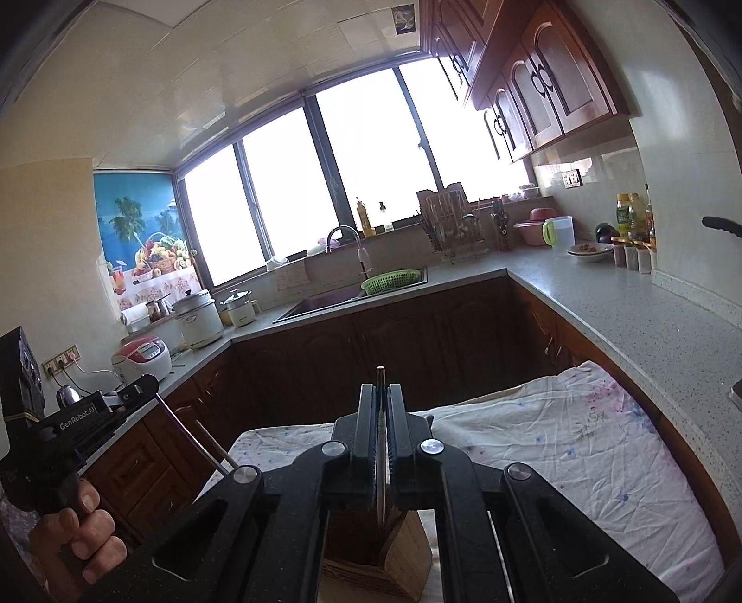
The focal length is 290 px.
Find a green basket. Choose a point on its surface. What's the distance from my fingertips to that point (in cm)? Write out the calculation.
Where the fingertips would meet: at (378, 396), depth ≈ 12.9 cm
Green basket: at (387, 281), depth ≈ 129.7 cm
Ahead = object depth - fingertip depth = 129.7 - 12.9 = 116.8 cm
Right of the fingertips ≈ 5.1 cm
Down from the fingertips ≈ -20.2 cm
Total distance = √(ahead² + right² + down²) = √(116.8² + 5.1² + (-20.2)²) = 118.6 cm
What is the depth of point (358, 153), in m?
1.681
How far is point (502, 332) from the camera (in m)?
1.178
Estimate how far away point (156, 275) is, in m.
1.599
